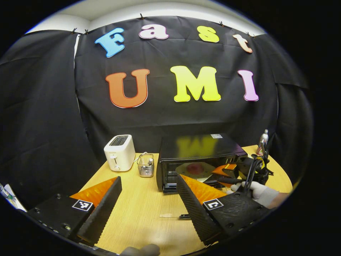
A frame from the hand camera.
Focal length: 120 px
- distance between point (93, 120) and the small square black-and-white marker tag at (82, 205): 78.8 cm
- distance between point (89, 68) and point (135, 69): 35.5 cm
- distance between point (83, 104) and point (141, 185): 70.2 cm
